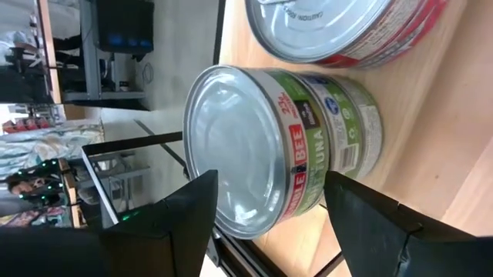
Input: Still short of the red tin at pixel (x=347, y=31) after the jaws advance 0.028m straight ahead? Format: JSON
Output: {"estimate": false}
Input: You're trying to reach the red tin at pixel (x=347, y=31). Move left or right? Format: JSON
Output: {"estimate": "right"}
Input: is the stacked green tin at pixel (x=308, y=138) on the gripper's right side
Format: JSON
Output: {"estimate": true}
